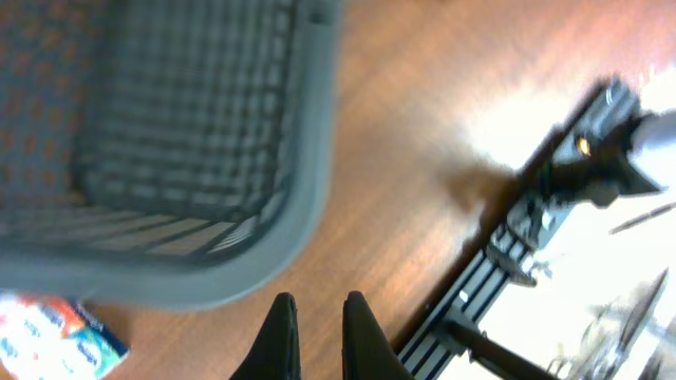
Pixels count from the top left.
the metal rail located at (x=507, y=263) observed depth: 44.9 cm.
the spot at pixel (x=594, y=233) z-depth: 48.8 cm.
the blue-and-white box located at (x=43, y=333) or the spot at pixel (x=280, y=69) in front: The blue-and-white box located at (x=43, y=333).
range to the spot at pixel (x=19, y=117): 41.1 cm.
